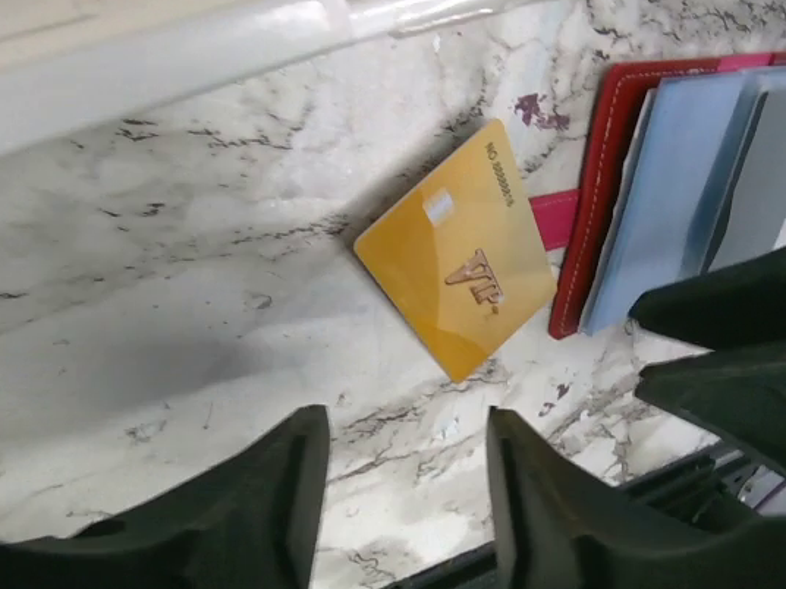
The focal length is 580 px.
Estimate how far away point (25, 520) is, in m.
0.143
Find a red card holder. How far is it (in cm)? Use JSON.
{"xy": [628, 81], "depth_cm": 18.3}
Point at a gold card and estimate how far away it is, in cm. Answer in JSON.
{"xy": [455, 254], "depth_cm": 17.4}
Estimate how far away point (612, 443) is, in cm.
33.1
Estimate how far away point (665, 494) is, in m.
0.411
